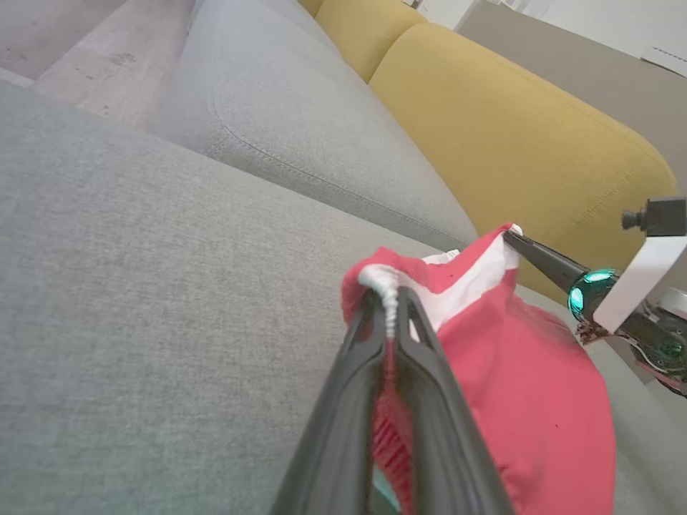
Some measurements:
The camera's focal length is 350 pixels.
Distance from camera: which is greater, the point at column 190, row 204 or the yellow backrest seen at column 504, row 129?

The yellow backrest seen at column 504, row 129.

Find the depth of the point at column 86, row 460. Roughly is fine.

100 millimetres.

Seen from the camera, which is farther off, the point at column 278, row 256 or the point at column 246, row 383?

The point at column 278, row 256.

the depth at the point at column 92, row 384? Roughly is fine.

115 millimetres.

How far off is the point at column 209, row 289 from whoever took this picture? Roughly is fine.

167 millimetres.

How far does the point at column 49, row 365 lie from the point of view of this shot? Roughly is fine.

113 millimetres.

